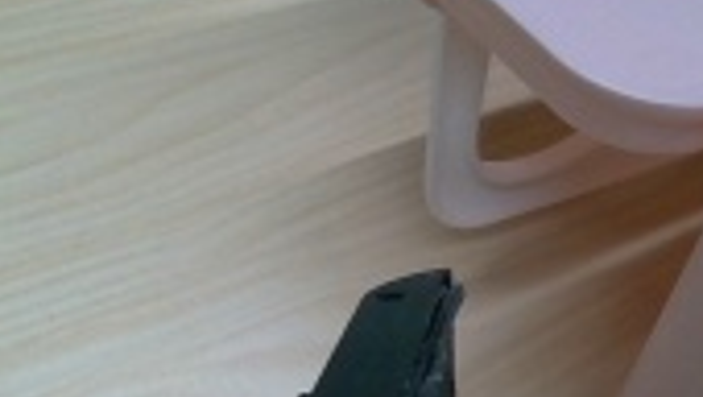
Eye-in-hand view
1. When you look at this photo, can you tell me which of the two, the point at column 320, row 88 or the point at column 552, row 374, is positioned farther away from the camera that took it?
The point at column 320, row 88.
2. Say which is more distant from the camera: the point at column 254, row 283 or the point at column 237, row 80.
The point at column 237, row 80.
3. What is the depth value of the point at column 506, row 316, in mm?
282 mm.
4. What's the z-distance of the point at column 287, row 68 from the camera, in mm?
354 mm.
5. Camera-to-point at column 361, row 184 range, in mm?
317 mm.
